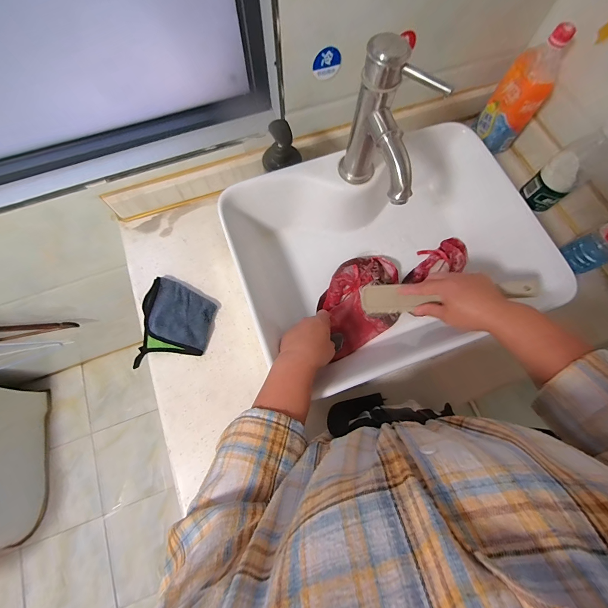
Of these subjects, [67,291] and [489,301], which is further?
[67,291]

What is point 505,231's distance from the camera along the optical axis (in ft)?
1.613

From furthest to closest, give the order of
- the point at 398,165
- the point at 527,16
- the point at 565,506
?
the point at 527,16 → the point at 398,165 → the point at 565,506

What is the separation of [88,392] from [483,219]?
1.490m

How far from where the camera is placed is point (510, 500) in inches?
6.82

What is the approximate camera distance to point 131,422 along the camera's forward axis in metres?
1.230

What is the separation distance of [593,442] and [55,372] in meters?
1.621

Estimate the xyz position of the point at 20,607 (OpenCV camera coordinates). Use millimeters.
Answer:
(-954, 1020, 986)

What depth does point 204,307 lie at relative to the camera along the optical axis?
538mm

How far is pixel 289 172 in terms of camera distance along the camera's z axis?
0.499 m

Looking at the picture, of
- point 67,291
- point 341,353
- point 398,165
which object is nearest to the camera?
point 398,165

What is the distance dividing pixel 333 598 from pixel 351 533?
0.101ft

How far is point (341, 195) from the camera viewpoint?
54.2 centimetres

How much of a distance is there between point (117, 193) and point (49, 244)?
0.242 m

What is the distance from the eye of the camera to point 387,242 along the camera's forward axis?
0.578 metres

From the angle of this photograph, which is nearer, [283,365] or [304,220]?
[283,365]

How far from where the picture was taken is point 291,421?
32.5cm

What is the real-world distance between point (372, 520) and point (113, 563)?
1384 millimetres

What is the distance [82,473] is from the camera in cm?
110.0

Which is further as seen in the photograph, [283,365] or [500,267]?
[500,267]

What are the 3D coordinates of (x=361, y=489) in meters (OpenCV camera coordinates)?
(0.039, 0.125, 0.197)

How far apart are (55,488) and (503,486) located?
1.509 m

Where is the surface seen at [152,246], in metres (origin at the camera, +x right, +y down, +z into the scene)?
(-0.304, -0.116, 0.588)
